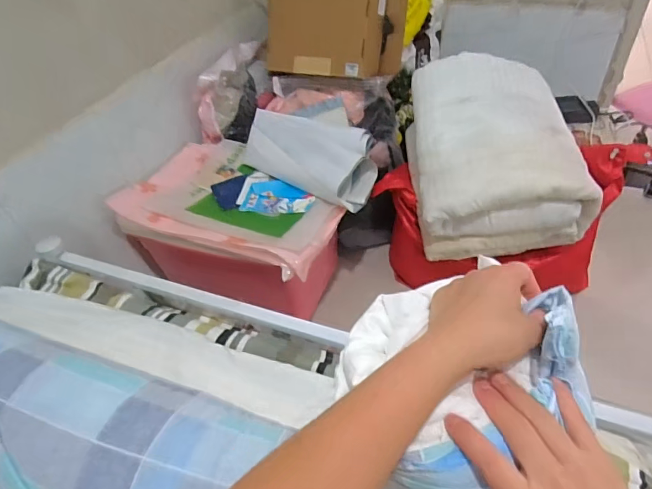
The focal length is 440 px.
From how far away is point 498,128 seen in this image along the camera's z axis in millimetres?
998

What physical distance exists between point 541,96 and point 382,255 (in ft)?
2.179

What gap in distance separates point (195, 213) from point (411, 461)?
0.978 m

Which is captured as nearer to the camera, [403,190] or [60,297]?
[60,297]

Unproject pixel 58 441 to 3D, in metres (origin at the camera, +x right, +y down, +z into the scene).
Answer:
(-0.311, 0.229, 0.525)

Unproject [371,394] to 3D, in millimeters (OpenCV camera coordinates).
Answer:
(31, 102, 301)

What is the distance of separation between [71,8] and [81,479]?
99.8 centimetres

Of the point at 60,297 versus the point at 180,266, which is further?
the point at 180,266

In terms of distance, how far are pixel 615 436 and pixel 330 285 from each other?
974mm

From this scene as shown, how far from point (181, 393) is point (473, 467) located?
0.402 meters

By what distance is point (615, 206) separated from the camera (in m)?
1.819

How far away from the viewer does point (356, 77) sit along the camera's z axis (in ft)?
4.048

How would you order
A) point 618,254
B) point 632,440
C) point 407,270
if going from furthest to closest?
point 618,254
point 407,270
point 632,440

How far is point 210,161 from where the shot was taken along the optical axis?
1.369 meters

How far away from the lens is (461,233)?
3.500ft

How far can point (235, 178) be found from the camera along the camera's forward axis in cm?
126.5

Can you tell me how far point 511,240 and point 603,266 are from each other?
1.060 metres

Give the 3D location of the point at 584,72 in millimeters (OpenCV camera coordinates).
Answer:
(861, -572, 1445)

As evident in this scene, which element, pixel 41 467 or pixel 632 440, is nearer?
pixel 41 467

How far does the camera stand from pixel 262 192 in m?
1.217

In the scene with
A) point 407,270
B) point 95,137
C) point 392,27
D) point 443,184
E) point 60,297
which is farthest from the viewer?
point 407,270

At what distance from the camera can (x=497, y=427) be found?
1.067 ft

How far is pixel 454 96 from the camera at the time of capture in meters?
1.070
